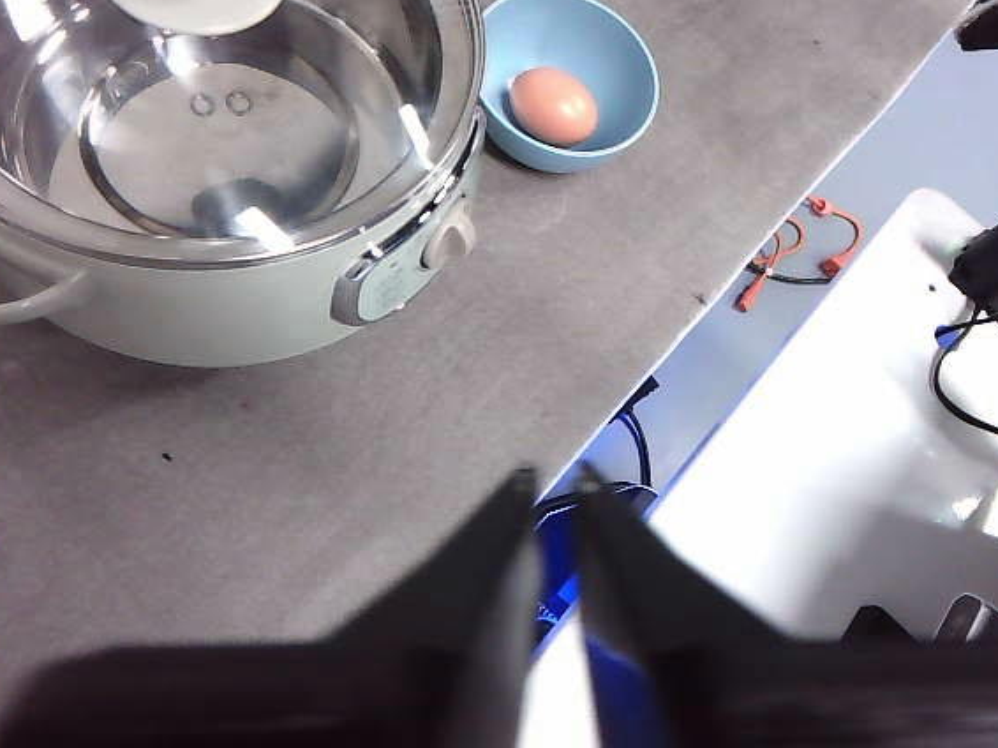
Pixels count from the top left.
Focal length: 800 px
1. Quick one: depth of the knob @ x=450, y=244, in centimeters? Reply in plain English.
The camera sees the knob @ x=450, y=244 at a depth of 39.1 centimeters.
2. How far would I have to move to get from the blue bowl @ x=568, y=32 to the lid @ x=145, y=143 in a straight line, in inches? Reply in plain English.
The lid @ x=145, y=143 lies at a distance from the blue bowl @ x=568, y=32 of about 10.3 inches.
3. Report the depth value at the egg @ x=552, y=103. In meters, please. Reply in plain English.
The distance between the lens and the egg @ x=552, y=103 is 0.485 meters.
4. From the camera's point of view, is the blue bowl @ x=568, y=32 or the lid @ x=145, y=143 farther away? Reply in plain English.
For the lid @ x=145, y=143 versus the blue bowl @ x=568, y=32, the deeper object is the blue bowl.
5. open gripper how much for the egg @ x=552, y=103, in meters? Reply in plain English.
Edge to edge, the egg @ x=552, y=103 spans 0.053 meters.
